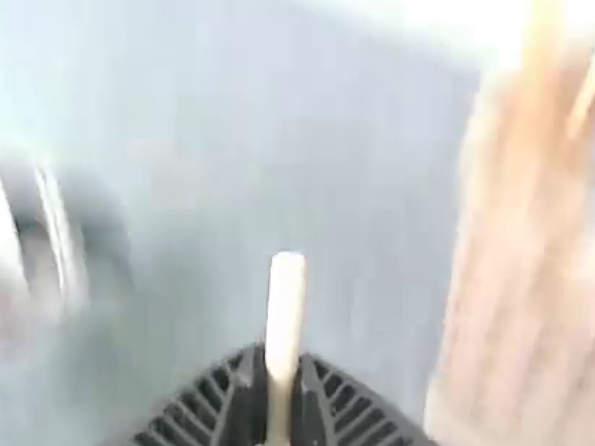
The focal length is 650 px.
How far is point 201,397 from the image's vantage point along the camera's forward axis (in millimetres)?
108

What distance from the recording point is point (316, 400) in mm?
109

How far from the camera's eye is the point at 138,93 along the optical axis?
1.897ft

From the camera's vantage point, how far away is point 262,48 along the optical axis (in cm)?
62.2

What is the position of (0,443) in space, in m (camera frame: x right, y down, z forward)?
(-0.150, 0.112, 0.333)

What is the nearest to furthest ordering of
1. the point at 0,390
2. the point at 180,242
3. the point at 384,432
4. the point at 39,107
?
the point at 384,432 → the point at 0,390 → the point at 180,242 → the point at 39,107

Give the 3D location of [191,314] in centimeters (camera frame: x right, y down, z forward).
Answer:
(-6.3, 5.5, 39.0)

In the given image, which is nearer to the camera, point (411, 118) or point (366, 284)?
point (366, 284)

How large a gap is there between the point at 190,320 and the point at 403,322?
12.5 centimetres

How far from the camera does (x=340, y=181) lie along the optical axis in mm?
475

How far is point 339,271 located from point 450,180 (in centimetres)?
12.0

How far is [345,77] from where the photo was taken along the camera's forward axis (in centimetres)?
57.7

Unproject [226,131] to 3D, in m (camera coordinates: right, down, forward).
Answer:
(-0.056, -0.073, 0.529)

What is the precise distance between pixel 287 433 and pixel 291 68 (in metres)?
0.502

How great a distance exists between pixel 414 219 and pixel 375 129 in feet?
0.349

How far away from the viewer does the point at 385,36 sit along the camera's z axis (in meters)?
0.622

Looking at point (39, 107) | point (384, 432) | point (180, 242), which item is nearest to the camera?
point (384, 432)

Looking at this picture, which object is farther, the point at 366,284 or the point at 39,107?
the point at 39,107

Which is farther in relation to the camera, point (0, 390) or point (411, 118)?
point (411, 118)

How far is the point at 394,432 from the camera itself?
10.0 cm

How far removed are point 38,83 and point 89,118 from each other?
8.0 centimetres

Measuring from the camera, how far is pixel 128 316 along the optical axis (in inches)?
15.40

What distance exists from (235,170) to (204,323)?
0.480ft
